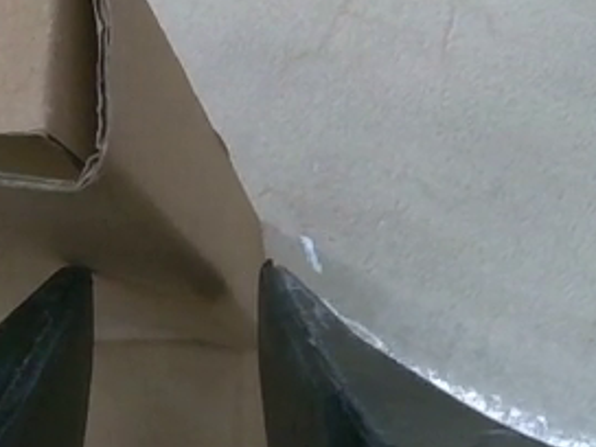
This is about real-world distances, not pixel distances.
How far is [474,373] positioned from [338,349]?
0.342 feet

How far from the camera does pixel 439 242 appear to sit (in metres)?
0.210

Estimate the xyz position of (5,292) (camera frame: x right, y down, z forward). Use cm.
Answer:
(-7.3, 1.7, 20.8)

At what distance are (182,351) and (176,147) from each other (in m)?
0.085

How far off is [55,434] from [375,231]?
0.123m

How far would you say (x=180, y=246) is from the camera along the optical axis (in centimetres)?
14.1

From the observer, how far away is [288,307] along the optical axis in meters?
0.121

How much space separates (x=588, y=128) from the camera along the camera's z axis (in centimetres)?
21.4

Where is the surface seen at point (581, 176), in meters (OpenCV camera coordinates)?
(0.065, -0.011, 0.211)

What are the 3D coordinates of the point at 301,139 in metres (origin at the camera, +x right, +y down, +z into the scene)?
(0.000, -0.021, 0.220)

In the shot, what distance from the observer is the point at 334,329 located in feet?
0.370

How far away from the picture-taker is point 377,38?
22.5 centimetres

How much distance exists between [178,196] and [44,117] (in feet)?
0.140

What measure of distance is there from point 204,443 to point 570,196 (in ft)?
0.337

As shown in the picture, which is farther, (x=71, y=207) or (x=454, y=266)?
(x=454, y=266)

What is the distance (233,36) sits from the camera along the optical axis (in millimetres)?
229

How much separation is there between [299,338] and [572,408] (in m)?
0.110

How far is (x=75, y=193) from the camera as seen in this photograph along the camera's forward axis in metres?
0.110

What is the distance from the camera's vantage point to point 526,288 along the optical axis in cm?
20.6
